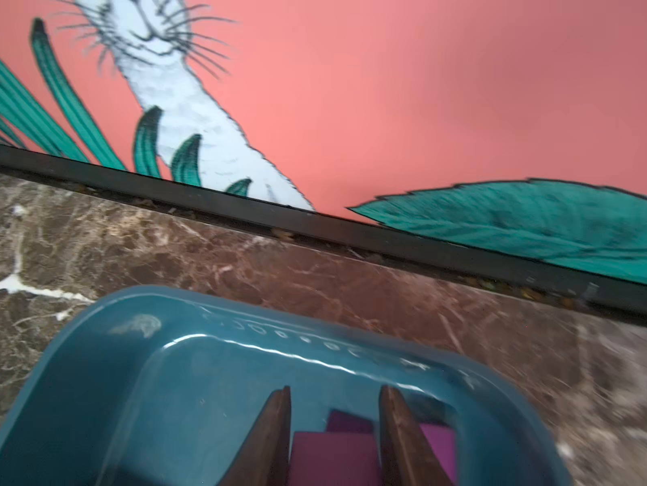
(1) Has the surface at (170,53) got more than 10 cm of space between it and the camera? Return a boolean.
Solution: True
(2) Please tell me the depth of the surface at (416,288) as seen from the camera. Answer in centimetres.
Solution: 20.1 cm.
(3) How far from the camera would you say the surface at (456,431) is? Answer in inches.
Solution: 6.3 in.
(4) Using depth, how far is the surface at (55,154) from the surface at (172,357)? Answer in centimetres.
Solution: 26.8 cm.
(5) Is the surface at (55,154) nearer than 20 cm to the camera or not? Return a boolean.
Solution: False
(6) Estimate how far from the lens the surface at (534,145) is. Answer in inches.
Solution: 5.7 in.
